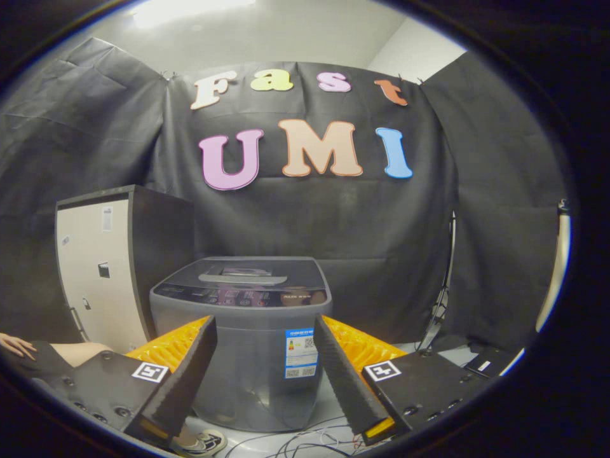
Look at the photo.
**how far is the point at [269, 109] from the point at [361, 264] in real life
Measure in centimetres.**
86.1

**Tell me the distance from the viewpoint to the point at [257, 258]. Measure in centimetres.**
61.5

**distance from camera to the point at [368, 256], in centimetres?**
81.1

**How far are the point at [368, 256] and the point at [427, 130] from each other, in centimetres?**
86.4

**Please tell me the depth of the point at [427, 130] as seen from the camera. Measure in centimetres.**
87.3

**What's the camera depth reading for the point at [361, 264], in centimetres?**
80.8

